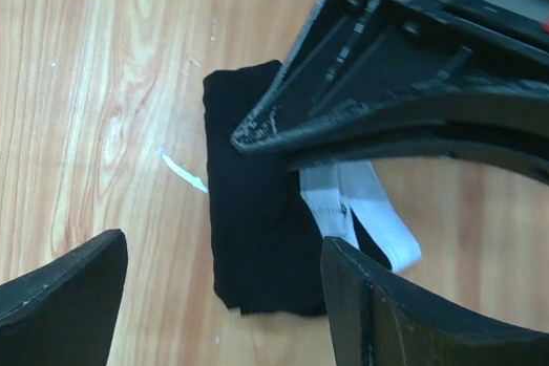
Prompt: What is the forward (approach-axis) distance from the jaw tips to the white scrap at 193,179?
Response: About 70 mm.

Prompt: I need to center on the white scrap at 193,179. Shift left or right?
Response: Left.

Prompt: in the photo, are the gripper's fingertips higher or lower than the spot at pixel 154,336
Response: Higher.

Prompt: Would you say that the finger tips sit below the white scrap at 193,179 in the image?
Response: Yes.

